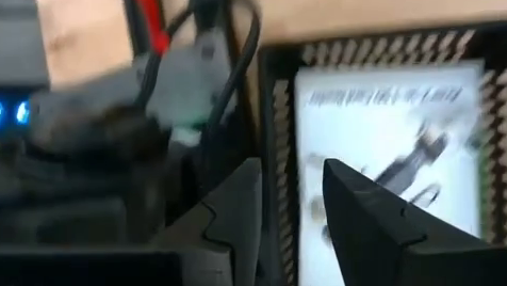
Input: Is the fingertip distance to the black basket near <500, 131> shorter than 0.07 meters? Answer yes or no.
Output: no
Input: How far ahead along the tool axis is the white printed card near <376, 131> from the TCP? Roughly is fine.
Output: 9 centimeters
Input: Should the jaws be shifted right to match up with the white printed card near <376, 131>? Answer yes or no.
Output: yes
